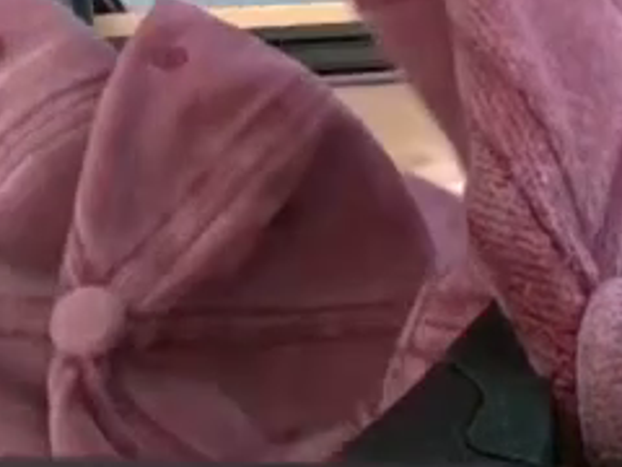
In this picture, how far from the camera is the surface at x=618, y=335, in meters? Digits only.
0.073

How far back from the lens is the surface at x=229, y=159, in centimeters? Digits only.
22.3

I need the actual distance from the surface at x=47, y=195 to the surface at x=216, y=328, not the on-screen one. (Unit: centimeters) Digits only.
5.4

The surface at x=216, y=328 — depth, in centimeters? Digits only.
22.6

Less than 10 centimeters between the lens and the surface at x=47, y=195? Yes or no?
No.

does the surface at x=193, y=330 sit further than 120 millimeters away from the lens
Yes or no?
Yes.

